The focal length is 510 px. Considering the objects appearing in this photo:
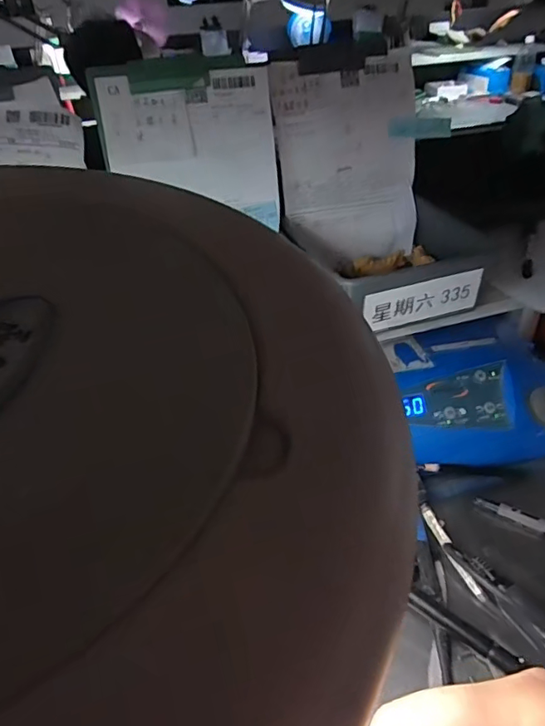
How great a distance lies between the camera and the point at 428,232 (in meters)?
0.523

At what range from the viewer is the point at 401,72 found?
51.7cm

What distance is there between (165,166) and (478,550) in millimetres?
427

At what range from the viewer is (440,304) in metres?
0.445

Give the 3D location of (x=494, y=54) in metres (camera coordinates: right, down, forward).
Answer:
(0.840, -1.161, 1.939)

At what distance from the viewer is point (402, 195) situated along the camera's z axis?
0.550 m

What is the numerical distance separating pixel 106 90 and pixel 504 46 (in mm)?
2057

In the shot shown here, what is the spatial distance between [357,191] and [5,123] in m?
0.328

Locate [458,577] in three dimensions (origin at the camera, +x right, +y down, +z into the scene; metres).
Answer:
(0.149, 0.172, 0.401)

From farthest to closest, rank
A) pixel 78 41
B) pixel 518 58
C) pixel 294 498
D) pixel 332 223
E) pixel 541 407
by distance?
1. pixel 518 58
2. pixel 78 41
3. pixel 332 223
4. pixel 541 407
5. pixel 294 498

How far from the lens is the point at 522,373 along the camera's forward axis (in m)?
0.496

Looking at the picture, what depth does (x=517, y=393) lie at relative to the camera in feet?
1.601

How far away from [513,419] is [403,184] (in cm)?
26.8

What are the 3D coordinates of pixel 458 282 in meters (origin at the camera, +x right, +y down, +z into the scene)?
(0.161, -0.070, 0.441)

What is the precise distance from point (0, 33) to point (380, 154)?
1.653m

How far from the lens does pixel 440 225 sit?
511mm

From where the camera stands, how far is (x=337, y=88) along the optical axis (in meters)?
0.509

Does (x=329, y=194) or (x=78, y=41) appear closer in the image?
(x=329, y=194)

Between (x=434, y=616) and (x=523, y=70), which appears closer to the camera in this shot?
(x=434, y=616)

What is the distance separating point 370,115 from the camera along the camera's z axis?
0.521 meters

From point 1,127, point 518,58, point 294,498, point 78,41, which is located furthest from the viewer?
point 518,58

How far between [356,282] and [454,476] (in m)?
0.211

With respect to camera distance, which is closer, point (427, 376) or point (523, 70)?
point (427, 376)
